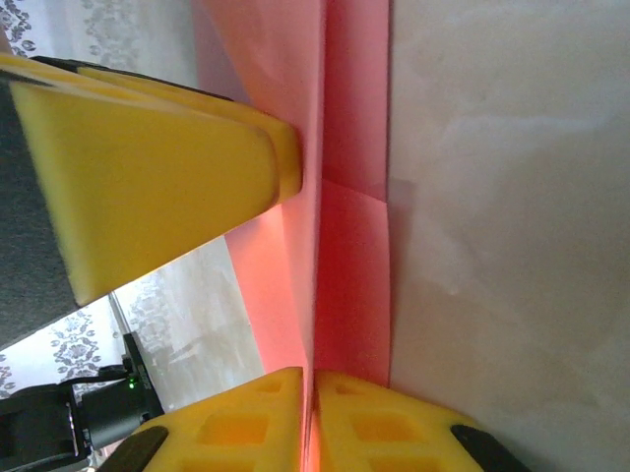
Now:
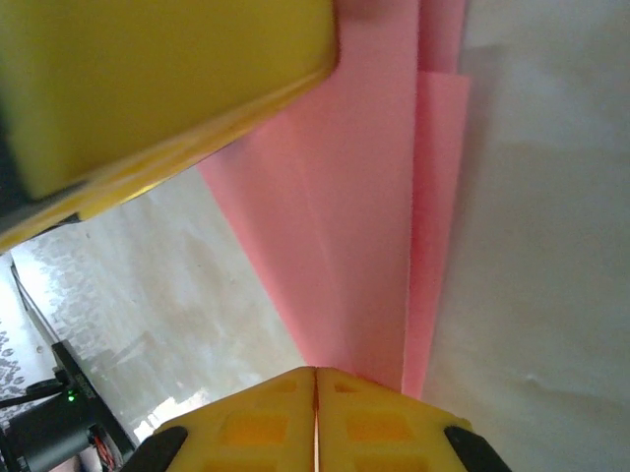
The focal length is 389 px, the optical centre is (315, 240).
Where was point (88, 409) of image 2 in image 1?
[143, 398]
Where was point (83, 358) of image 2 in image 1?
[146, 350]
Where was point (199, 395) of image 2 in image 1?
hidden
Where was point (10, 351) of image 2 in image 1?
[92, 332]
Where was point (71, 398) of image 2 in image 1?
[131, 386]
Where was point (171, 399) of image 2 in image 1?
hidden
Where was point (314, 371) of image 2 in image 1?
on the gripper
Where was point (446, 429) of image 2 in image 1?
on the gripper
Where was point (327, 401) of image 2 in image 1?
on the gripper
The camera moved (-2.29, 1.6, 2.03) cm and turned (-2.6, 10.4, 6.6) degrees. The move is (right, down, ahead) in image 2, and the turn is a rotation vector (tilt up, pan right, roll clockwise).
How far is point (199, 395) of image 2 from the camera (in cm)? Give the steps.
Match in image 1: hidden, so can't triangulate
Depth ~ 17.9 cm
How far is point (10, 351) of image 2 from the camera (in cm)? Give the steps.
Match in image 1: (92, 332)
Lens distortion: small
Corrected for the turn = (92, 332) rotated by (2.6, -10.4, -6.6) degrees = (3, 357)
Disparity in x = 3 - 10 = -7 px, too small to triangulate
Depth ~ 61.2 cm
